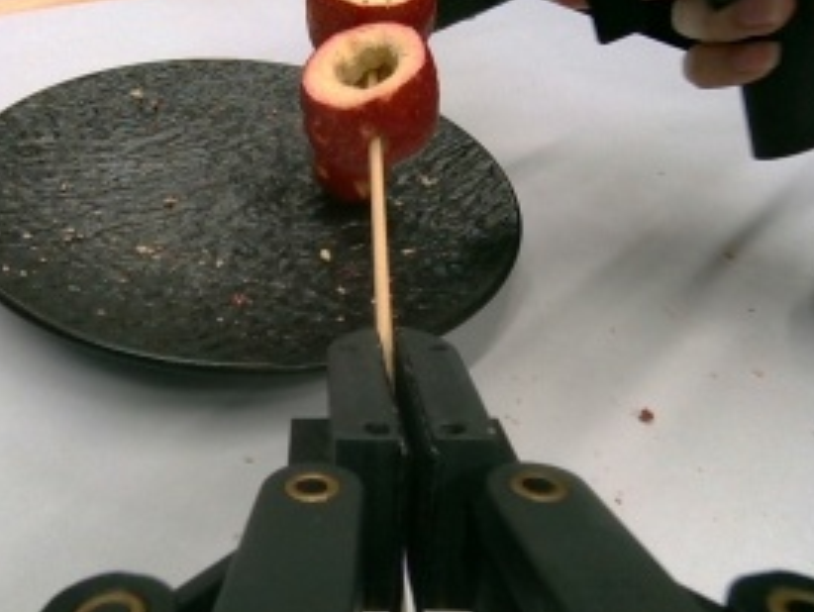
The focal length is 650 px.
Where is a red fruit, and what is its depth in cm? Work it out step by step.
Pixel: (369, 75)
Edges: (353, 31), (387, 167)
Size in pixels = sqrt((387 - 353)^2 + (167 - 31)^2) = 140 px
Real size ≈ 4.0 cm
Distance from the camera = focal length * real size / size in pixels = 650 * 4.0 / 140 = 18.6 cm
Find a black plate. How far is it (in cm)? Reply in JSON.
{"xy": [144, 221], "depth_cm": 23.8}
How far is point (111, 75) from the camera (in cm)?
29.3
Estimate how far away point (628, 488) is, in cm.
18.8
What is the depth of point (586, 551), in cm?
6.0
